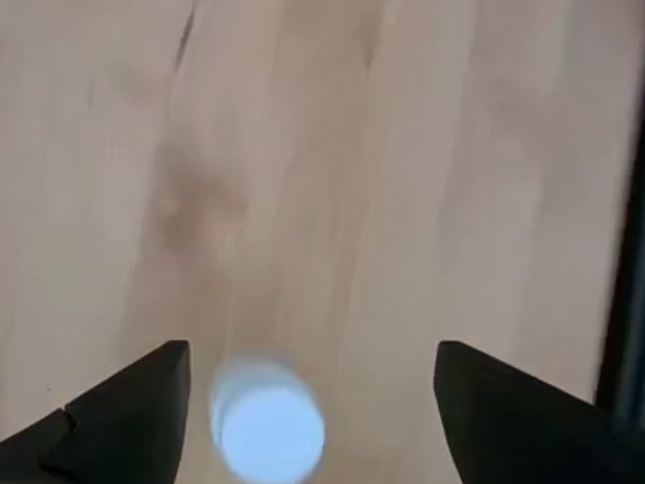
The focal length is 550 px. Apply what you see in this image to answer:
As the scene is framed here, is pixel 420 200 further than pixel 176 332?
Yes

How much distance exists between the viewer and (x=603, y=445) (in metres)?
0.07

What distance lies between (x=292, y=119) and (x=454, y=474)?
19.2cm

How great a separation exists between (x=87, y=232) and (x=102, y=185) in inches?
0.91

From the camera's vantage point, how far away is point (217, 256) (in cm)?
25.5

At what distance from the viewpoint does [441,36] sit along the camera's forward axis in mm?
292

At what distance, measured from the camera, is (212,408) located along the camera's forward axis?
0.24 metres

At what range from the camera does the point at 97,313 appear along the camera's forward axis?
238mm

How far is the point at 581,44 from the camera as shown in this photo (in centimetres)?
31.2

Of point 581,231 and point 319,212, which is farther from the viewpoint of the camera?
point 581,231

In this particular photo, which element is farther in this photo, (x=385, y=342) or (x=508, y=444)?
(x=385, y=342)

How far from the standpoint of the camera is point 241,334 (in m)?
0.25

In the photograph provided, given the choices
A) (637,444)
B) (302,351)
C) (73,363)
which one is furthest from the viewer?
(302,351)

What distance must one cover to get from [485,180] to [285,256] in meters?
0.11

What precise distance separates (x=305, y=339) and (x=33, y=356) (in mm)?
126

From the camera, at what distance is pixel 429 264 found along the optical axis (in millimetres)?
281

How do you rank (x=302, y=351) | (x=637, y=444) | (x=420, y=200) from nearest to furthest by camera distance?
(x=637, y=444)
(x=302, y=351)
(x=420, y=200)

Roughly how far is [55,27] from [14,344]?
0.483 feet

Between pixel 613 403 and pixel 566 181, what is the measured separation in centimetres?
11.6

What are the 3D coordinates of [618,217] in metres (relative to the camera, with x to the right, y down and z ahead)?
(0.152, -0.012, 0.310)

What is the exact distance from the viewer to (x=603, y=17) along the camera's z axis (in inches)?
12.46

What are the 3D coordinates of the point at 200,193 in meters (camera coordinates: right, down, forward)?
(-0.058, -0.023, 0.255)

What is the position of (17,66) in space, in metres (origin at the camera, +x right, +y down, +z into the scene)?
(-0.140, -0.081, 0.237)
